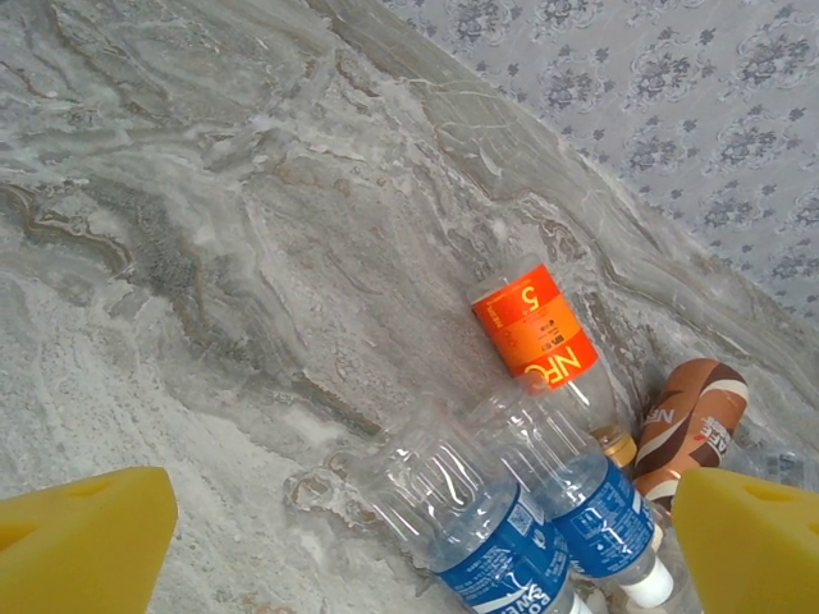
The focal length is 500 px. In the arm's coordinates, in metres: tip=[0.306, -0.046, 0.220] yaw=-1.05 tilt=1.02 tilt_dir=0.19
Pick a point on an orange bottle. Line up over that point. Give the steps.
Orange bottle: at (538, 335)
Spot straight below the gripper: (237, 543)
Error right in the image ~ 0.161 m
Error up in the image ~ 0.126 m
Image right, in the arm's axes = (cos(yaw), sin(yaw)) = (cos(-1.05), sin(-1.05)) = (0.498, -0.867)
Image up, in the arm's axes = (-sin(yaw), cos(yaw)) = (0.867, 0.498)
Move = error right * image right + error up * image up = 0.161 * (0.498, -0.867) + 0.126 * (0.867, 0.498) = (0.189, -0.077) m
Target = tip + move = (0.306, -0.046) + (0.189, -0.077) = (0.495, -0.123) m
Distance to move = sqrt(0.189**2 + (-0.077)**2) = 0.204 m
Lined up before moving (within 0.02 m)? 0.204 >= 0.02, so no
